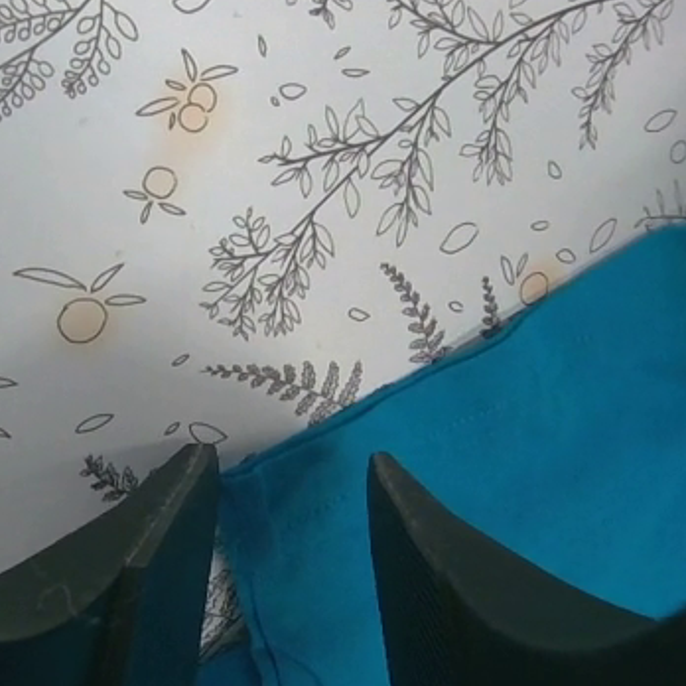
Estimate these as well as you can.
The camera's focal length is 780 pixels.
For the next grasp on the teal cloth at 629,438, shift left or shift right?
My answer: right.
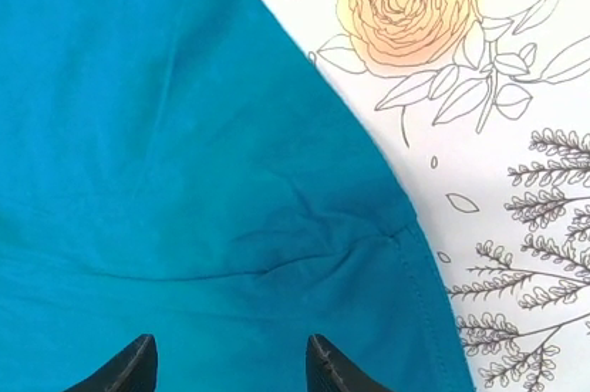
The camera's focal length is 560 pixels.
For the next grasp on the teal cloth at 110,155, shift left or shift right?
My answer: left.
